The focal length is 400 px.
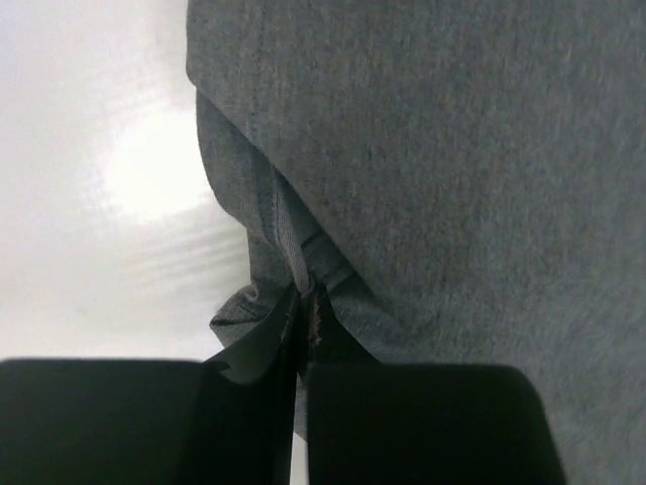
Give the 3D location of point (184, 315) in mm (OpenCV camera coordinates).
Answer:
(-54, 27, 155)

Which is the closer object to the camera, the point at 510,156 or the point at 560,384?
the point at 510,156

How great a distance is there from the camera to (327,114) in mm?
125

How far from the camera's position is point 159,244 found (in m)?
0.144

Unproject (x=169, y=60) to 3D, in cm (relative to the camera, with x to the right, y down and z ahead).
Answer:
(-4.8, -5.8, 12.4)

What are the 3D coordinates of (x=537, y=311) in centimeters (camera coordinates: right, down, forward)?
(8.2, 2.5, 15.1)

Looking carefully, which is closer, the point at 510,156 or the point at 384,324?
the point at 510,156

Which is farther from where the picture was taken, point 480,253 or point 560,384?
point 560,384

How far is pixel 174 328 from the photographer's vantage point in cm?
15.7

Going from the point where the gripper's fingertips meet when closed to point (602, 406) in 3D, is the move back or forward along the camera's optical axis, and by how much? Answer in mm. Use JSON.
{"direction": "forward", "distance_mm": 24}

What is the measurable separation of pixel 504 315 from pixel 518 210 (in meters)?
0.041

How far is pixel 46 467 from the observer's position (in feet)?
0.095

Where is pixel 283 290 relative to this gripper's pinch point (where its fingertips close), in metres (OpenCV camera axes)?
(-0.008, -0.001, -0.004)

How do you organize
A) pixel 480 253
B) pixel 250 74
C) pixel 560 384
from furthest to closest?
1. pixel 560 384
2. pixel 480 253
3. pixel 250 74

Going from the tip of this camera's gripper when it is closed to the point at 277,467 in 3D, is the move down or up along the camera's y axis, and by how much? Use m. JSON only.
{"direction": "down", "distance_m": 0.025}

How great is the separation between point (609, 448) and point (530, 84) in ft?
0.556

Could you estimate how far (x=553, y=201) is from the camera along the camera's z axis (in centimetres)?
13.7

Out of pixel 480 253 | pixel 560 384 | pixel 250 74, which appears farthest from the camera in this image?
pixel 560 384

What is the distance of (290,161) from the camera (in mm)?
129

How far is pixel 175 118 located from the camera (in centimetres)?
13.0

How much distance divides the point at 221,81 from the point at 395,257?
3.18 inches

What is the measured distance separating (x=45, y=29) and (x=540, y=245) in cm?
17.6

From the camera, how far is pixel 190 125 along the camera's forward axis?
0.428 feet

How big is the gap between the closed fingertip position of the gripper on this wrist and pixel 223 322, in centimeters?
3.4

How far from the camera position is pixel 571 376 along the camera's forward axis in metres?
0.166

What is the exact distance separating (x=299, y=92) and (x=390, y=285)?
0.073 metres

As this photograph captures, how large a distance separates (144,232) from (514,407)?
138 millimetres
